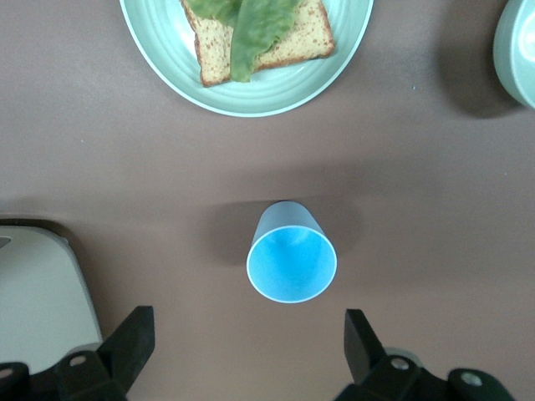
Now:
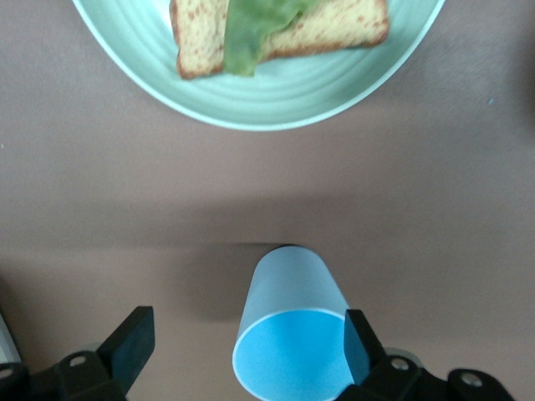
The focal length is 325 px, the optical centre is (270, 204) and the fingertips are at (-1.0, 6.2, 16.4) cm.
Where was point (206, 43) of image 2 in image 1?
[218, 62]
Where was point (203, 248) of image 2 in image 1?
[222, 207]
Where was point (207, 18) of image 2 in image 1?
[218, 47]
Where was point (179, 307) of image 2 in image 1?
[206, 255]
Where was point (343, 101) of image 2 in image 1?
[310, 93]
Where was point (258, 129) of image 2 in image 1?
[255, 116]
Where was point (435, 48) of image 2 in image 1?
[370, 55]
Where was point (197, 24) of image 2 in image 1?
[212, 51]
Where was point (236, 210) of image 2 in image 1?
[243, 176]
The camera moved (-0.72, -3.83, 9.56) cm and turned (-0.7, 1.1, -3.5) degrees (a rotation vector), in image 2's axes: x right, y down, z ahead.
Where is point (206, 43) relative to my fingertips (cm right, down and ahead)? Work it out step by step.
Same point in image 1: (218, 62)
Lens distortion: small
Corrected for the turn = (218, 62) rotated by (0.7, -1.1, 3.5) degrees = (220, 54)
Disparity in x = 220 − 206 = 14 px
Pixels from centre = 220 − 270 = -50 px
Depth = (focal length × move right − pixels from centre × move ahead) / disparity = (325 × (-0.72) − (-50) × 9.56) / 14 = (-234 − (-478)) / 14 = 244 / 14 = 17.4 cm
Right of the camera = (x − centre x) × depth / focal length = (206 − 270) × 17.4 / 325 = -3.4 cm
Down from the camera = (y − centre y) × depth / focal length = (43 − 204) × 17.4 / 325 = -8.6 cm
From the fingertips = (right, down, depth) − fingertips = (-3.4, -8.6, 17.4) − (-1.0, 6.2, 16.4) = (-2.4, -14.8, 1.0) cm
Between the fingers? no
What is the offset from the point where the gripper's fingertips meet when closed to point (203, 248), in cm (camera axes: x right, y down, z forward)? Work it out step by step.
Same point in image 1: (222, 207)
Lens distortion: small
Corrected for the turn = (222, 207) rotated by (0.7, -1.1, 3.5) degrees = (216, 200)
Disparity in y = 200 − 248 = -48 px
Pixels from centre = 200 − 204 = -4 px
Depth = (focal length × move down − pixels from centre × move ahead) / disparity = (325 × (-3.83) − (-4) × 9.56) / (-48) = (-1244.75 − (-38.24)) / (-48) = -1206.51 / (-48) = 25.1 cm
Right of the camera = (x − centre x) × depth / focal length = (203 − 270) × 25.1 / 325 = -5.2 cm
Down from the camera = (y − centre y) × depth / focal length = (248 − 204) × 25.1 / 325 = 3.4 cm
From the fingertips = (right, down, depth) − fingertips = (-5.2, 3.4, 25.1) − (-1.0, 6.2, 16.4) = (-4.2, -2.8, 8.7) cm
Between the fingers? no
